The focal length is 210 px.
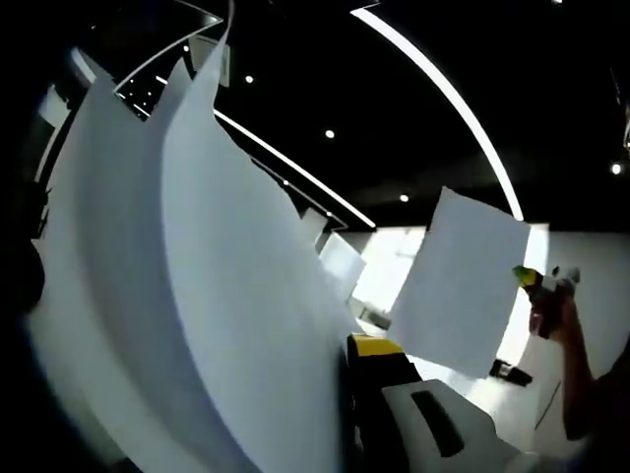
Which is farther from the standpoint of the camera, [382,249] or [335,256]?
[382,249]

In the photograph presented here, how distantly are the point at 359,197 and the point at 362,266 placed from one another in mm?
2042

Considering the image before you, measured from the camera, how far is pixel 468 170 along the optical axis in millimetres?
2201

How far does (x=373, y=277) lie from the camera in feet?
14.312

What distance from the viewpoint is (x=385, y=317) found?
3.028 metres

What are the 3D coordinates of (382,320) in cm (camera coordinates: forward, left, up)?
(298.9, -75.8, -129.9)

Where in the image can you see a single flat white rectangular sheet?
(463,281)

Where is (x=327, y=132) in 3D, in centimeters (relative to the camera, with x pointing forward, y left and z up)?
(277.5, 9.2, 152.8)

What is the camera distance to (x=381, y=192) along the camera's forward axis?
3.826m

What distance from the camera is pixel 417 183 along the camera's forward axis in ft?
9.983

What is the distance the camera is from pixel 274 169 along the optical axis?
5.291 metres

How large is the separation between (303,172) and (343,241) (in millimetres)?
2561

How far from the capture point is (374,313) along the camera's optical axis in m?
3.238

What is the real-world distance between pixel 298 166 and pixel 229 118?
1.930 m

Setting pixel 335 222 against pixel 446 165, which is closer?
pixel 446 165

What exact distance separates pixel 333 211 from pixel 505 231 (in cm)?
578.4

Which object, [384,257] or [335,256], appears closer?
[335,256]

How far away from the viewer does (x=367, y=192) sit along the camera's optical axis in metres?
4.046
